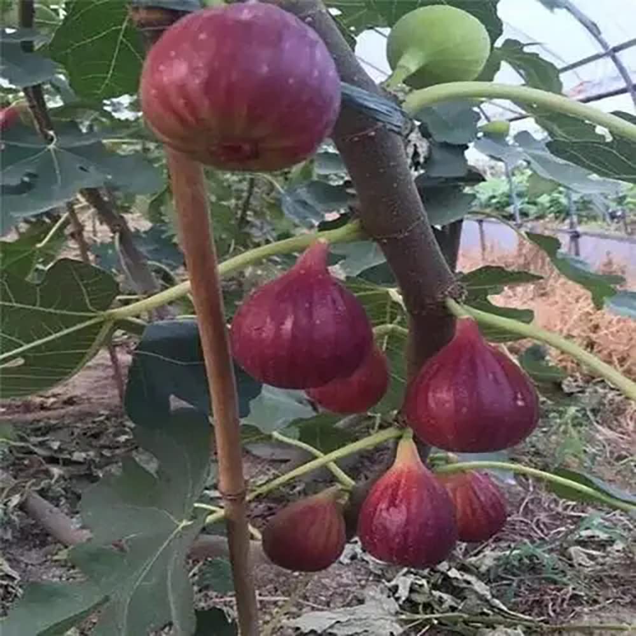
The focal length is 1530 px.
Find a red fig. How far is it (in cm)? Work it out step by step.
Pixel: (301, 327)
Endpoints: (240, 364), (353, 296)
Apparent size = √((353 - 240)² + (364 - 296)²) = 132 px
True size ≈ 4.7 cm
Distance from the camera = focal length · true size / apparent size = 1530 · 4.7 / 132 = 54.5 cm
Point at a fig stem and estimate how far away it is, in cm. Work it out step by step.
Pixel: (240, 264)
Endpoints: (106, 316), (358, 222)
Apparent size = √((358 - 106)² + (316 - 222)²) = 269 px
True size ≈ 10.3 cm
Distance from the camera = focal length · true size / apparent size = 1530 · 10.3 / 269 = 58.6 cm
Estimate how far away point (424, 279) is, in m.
0.57
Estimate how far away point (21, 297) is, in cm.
63.4
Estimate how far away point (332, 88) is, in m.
0.44
